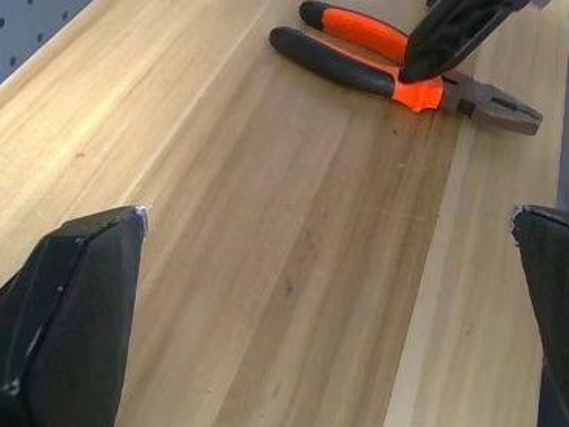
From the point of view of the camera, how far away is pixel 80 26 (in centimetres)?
35.3

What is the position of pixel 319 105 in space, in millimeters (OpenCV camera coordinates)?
(19, -59, 331)

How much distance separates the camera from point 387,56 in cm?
35.6

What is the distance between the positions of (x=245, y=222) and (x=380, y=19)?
0.186 meters

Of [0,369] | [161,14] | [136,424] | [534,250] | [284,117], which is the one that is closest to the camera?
[0,369]

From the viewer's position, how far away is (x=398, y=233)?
28.4 centimetres

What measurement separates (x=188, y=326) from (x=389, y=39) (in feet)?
0.678

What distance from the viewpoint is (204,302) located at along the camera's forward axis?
254mm

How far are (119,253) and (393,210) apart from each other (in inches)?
8.47

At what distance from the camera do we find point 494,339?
0.256 metres

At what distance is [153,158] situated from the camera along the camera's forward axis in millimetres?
297

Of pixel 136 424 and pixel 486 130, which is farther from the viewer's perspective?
pixel 486 130

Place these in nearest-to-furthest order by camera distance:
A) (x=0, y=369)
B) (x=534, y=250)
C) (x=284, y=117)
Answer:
(x=0, y=369), (x=534, y=250), (x=284, y=117)

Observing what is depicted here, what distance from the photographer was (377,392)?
23.8 centimetres

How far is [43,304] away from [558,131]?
32.7cm

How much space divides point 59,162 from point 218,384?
5.27 inches

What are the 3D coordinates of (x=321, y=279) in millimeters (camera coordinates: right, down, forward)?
(16, 28, 265)

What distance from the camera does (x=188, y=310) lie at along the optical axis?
0.251m

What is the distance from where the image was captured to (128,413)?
0.738 feet

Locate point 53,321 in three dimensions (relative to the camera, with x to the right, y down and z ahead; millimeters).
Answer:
(-26, 12, 68)

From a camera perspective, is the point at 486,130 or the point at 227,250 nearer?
the point at 227,250

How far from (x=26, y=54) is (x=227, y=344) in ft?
0.666
